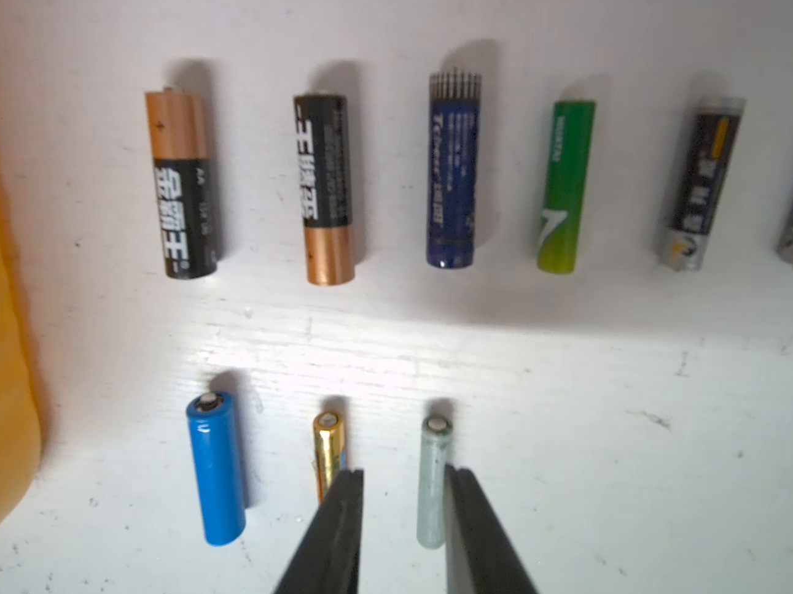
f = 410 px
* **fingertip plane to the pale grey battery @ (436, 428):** 33 mm
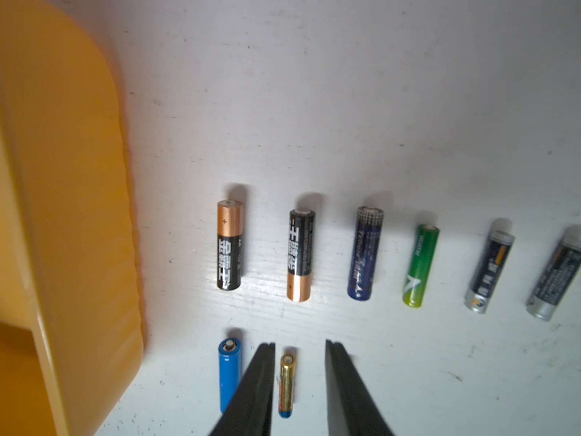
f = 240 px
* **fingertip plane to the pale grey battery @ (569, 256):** 37 mm
